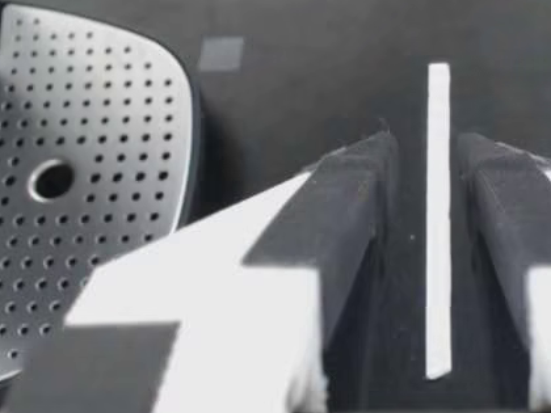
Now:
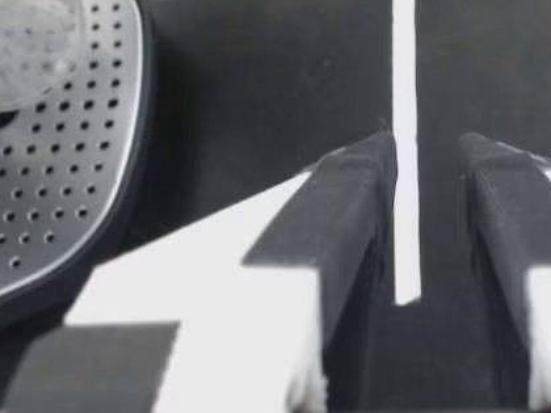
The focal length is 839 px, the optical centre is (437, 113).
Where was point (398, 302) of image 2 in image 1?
[428, 375]
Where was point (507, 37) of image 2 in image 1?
[537, 116]
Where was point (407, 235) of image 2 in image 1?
[439, 308]
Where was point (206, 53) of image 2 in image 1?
[250, 125]
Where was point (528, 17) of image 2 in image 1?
out of view
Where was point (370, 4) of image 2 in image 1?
[407, 81]
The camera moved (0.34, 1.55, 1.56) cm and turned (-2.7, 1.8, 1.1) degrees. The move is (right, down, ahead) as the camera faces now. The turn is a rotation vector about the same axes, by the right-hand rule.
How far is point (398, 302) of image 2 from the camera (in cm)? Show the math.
Match in image 1: (428, 375)
Lens distortion: small
With the camera's turn undone = (428, 375) rotated by (2.7, -1.8, -1.1) degrees = (407, 333)
Disparity in y = 333 - 302 = 31 px
Pixels from centre = 333 - 113 = 220 px
Depth = (focal length × move down - pixels from centre × move ahead) / disparity = (839 × 1.55 - 220 × 1.56) / 31 = (1300.45 - 343.2) / 31 = 957.25 / 31 = 30.9 cm
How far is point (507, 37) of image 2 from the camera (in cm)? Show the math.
Match in image 1: (537, 116)
Lens distortion: small
With the camera's turn undone = (537, 116) rotated by (2.7, -1.8, -1.1) degrees = (510, 75)
Disparity in y = 75 - 37 = 38 px
Pixels from centre = 75 - 113 = -38 px
Depth = (focal length × move down - pixels from centre × move ahead) / disparity = (839 × 1.55 - (-38) × 1.56) / 38 = (1300.45 - (-59.28)) / 38 = 1359.73 / 38 = 35.8 cm
